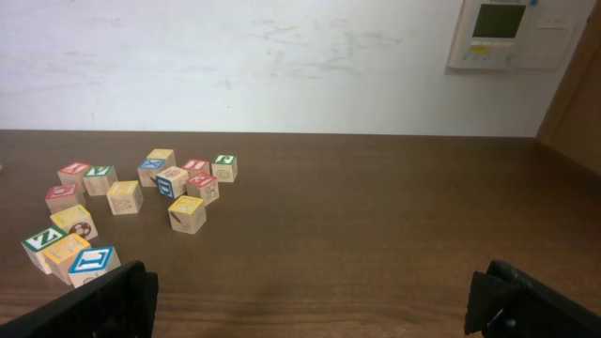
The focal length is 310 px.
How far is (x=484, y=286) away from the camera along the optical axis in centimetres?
9.0

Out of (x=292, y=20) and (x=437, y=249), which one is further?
(x=292, y=20)

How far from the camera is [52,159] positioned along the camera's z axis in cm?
50.1

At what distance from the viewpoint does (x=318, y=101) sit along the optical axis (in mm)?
601

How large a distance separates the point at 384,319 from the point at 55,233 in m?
0.333

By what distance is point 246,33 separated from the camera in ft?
1.746

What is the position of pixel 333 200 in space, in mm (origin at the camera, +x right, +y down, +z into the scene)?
(50, 45, 428)

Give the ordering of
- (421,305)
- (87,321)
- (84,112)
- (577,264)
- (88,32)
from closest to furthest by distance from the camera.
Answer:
(87,321)
(421,305)
(577,264)
(88,32)
(84,112)

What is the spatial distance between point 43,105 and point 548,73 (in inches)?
38.91

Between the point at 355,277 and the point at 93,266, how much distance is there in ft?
0.812

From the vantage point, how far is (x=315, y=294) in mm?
290

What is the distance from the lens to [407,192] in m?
0.452

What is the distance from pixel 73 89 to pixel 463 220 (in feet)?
2.267

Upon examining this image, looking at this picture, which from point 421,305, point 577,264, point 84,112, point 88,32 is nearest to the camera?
point 421,305

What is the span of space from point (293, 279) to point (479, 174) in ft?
1.267

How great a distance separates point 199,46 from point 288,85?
17.3 cm

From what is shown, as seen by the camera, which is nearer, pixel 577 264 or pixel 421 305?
pixel 421 305

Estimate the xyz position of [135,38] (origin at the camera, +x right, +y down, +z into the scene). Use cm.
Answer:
(-28.2, -22.6, 52.5)

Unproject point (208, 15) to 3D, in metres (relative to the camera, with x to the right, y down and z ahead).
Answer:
(-0.151, -0.260, 0.516)

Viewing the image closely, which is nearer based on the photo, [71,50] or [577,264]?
[577,264]

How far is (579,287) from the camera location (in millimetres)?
309

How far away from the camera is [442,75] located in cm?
59.0

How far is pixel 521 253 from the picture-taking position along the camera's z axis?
0.350 metres
